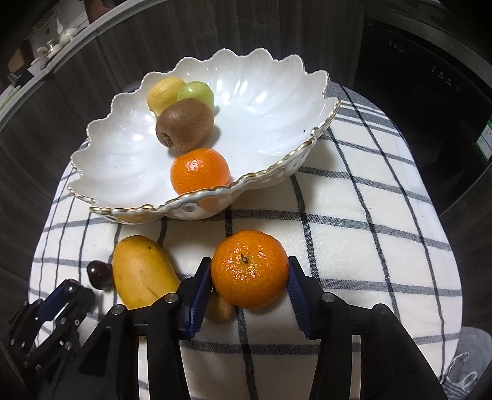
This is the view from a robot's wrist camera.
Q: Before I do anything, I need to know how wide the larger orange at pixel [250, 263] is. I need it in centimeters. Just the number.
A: 4.3
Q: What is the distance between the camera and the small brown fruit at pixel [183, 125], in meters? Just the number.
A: 0.154
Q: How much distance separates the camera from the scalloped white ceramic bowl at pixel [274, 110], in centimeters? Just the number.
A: 20.2
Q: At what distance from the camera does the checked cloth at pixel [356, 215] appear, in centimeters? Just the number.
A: 14.4
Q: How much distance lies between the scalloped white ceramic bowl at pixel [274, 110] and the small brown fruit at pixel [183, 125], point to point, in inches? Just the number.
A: 4.4
